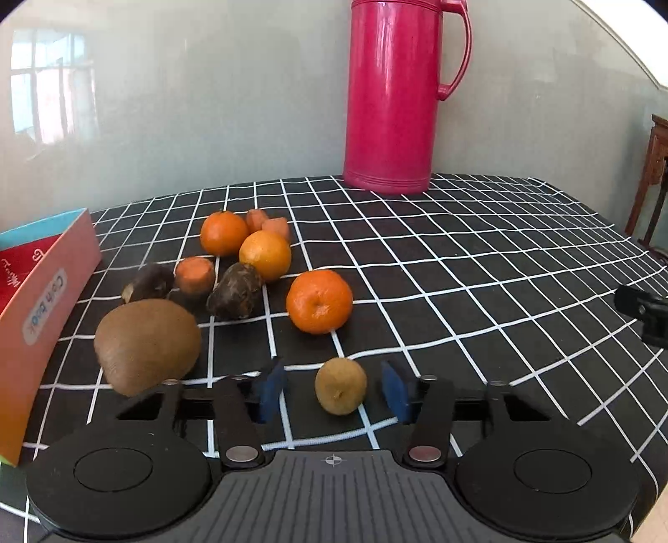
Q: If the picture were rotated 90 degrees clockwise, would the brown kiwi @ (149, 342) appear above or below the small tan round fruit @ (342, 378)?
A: above
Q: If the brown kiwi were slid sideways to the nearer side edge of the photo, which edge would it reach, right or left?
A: left
